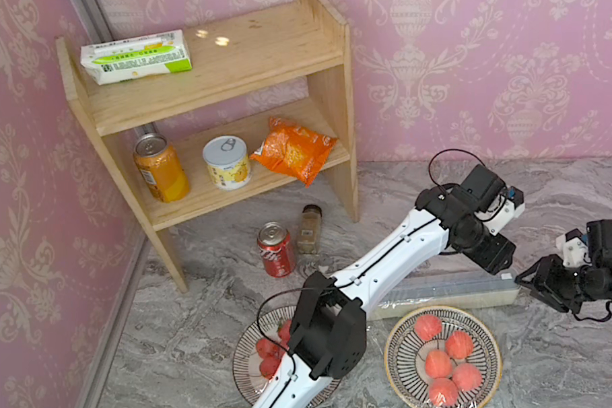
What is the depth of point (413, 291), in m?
0.935
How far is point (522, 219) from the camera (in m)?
1.132
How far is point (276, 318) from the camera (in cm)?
93.9
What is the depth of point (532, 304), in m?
0.988
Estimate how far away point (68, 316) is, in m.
0.872
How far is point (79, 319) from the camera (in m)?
0.949
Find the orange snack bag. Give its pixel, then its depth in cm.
(288, 148), 89.0 cm
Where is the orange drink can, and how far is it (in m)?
(157, 160), 0.797 m
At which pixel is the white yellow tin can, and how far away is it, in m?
(226, 156), 0.870 m
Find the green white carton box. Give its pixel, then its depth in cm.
(155, 54), 72.3 cm
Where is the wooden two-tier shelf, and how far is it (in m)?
(263, 109), 1.128 m
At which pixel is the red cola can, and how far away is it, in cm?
(275, 244), 95.2 cm
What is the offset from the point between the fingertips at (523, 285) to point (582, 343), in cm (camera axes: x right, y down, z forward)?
10.3, 10.5, -2.6
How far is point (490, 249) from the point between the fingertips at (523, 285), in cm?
15.4
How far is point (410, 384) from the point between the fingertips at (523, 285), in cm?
28.8
